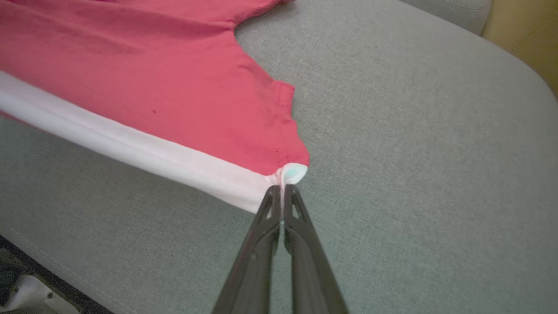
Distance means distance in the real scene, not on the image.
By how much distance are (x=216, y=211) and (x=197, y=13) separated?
0.653ft

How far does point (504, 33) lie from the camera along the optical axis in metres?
0.367

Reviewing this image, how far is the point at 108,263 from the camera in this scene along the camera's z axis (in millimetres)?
176

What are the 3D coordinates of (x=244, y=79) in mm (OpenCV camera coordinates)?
(-32, -88, 196)

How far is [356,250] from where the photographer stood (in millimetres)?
184

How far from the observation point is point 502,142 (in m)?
0.233

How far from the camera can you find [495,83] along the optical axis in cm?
26.7

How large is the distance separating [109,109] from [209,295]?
0.572ft

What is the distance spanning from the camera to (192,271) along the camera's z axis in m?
0.177

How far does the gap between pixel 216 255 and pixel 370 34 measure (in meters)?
0.305

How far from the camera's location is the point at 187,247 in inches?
7.11

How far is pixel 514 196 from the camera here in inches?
8.37

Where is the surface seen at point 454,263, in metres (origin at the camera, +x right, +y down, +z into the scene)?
(0.154, 0.078, 0.185)

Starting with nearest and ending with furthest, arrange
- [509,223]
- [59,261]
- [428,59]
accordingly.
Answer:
1. [59,261]
2. [509,223]
3. [428,59]

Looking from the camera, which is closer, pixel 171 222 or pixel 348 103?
pixel 171 222

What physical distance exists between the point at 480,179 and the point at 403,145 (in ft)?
0.290

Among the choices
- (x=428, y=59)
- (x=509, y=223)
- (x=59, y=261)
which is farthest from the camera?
(x=428, y=59)

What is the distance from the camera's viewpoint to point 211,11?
218 millimetres

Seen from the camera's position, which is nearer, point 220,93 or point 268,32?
point 220,93

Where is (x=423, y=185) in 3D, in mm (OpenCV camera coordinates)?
(138, 10, 204)

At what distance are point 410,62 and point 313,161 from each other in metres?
0.184

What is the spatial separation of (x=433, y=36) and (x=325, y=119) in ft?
0.726

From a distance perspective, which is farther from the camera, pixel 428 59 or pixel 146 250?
pixel 428 59
